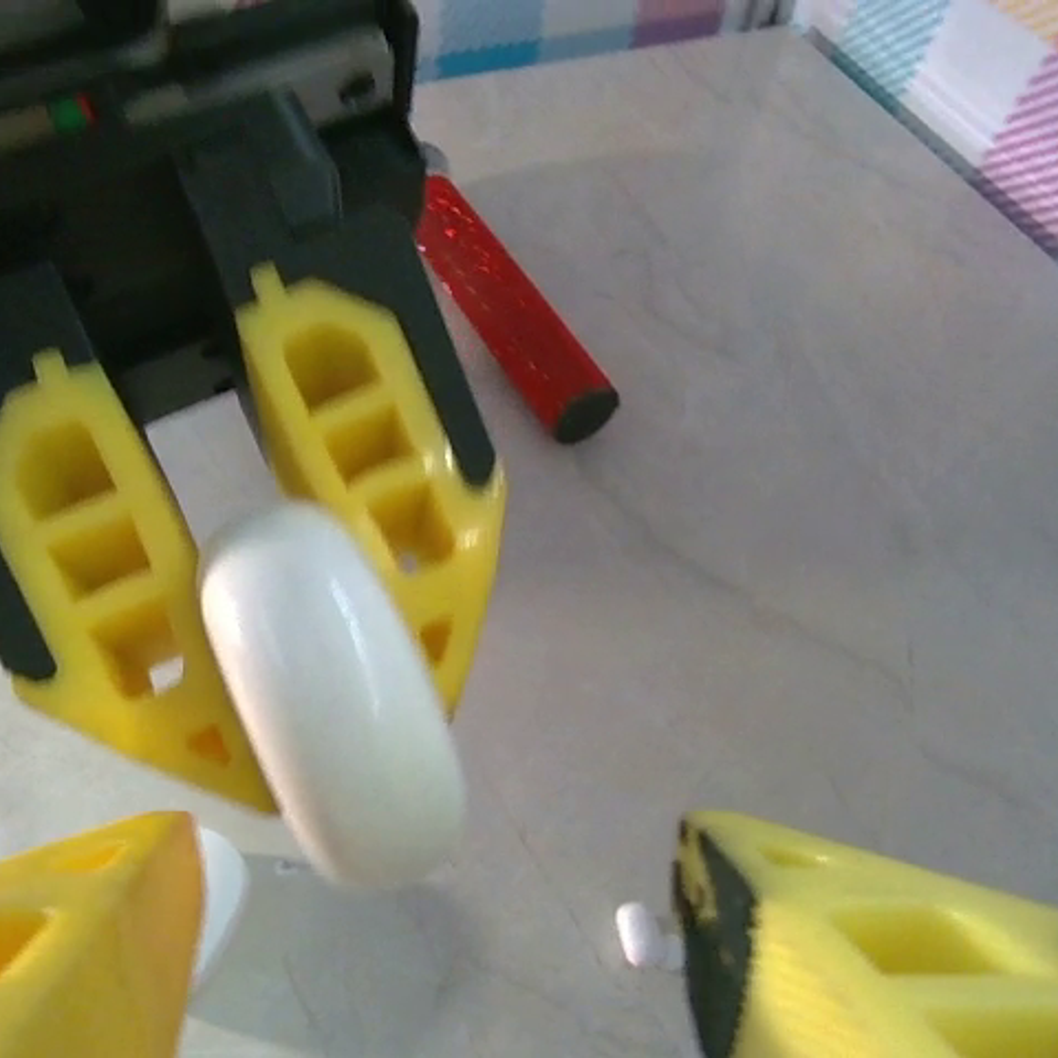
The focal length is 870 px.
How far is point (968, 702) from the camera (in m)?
0.37
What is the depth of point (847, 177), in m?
0.58
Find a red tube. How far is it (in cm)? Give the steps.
Pixel: (534, 347)
Endpoints: (477, 332), (536, 286)
Span in pixels = √((536 − 477)² + (332 − 286)²) = 75 px
True span ≈ 3.9 cm
Depth = focal length × true span / span in pixels = 870 × 3.9 / 75 = 45.2 cm
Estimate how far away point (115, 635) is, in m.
0.11
